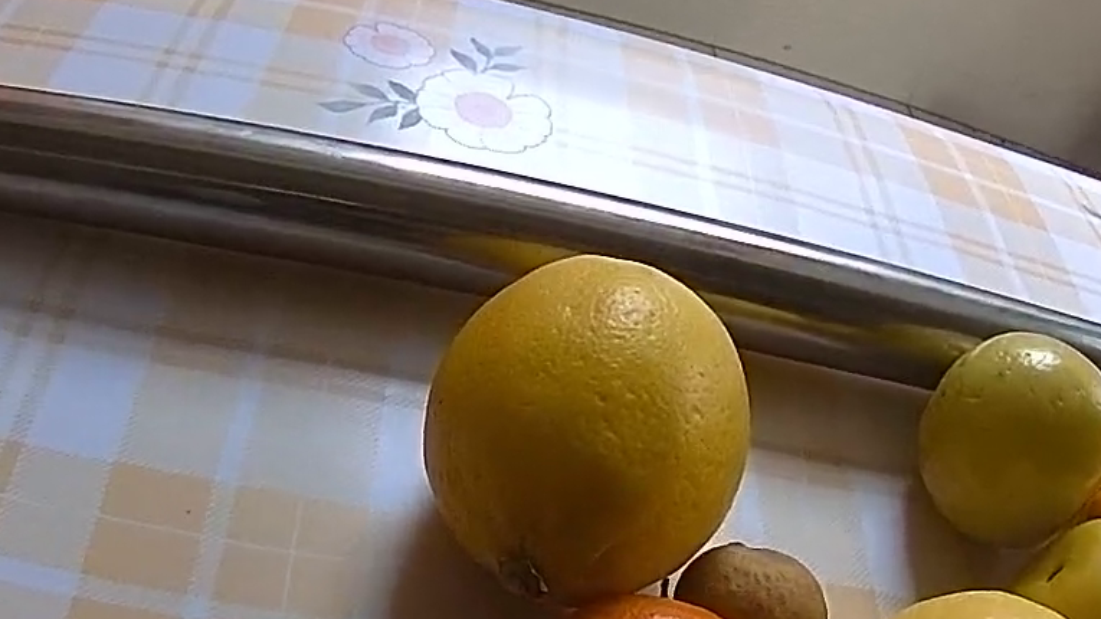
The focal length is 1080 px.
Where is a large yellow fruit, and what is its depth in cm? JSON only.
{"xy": [586, 432], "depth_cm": 16.5}
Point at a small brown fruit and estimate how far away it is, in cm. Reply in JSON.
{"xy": [777, 608], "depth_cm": 18.4}
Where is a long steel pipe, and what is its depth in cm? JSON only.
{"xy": [2, 146], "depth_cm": 20.0}
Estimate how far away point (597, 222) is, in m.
0.229
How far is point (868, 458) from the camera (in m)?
0.247
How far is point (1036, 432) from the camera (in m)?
0.214
